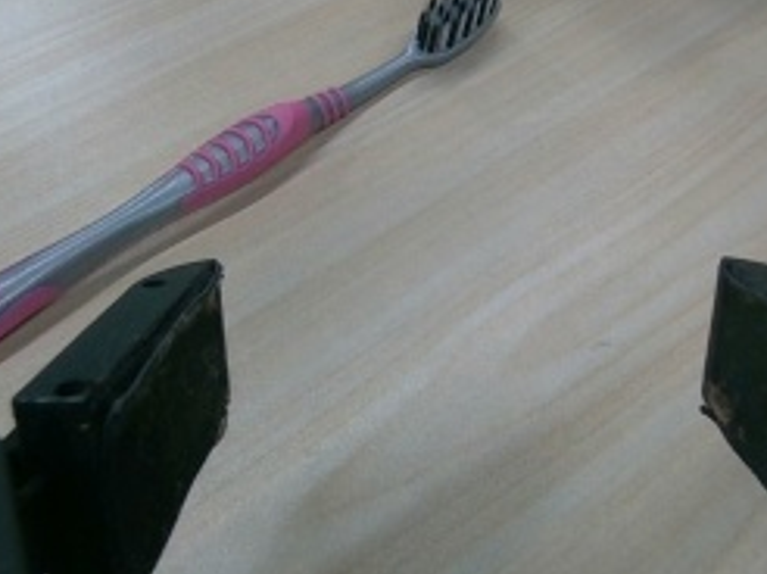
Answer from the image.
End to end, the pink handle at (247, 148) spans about 44 mm.
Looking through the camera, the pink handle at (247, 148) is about 163 mm away.
